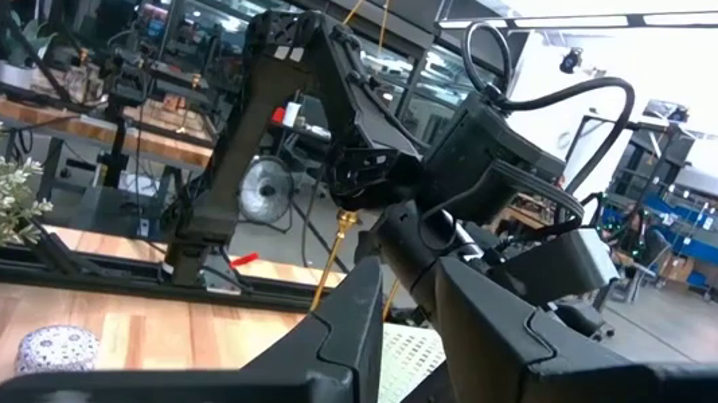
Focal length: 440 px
farthest of pixel x=580, y=112 and pixel x=295, y=292 = Pixel x=580, y=112.
pixel x=643, y=345 depth from viewpoint = 346 cm.
proximity winner pixel x=305, y=229 vs pixel x=670, y=200 = Pixel x=305, y=229.
pixel x=429, y=19 camera distance = 471 cm.
pixel x=658, y=196 depth (from camera) = 479 cm.
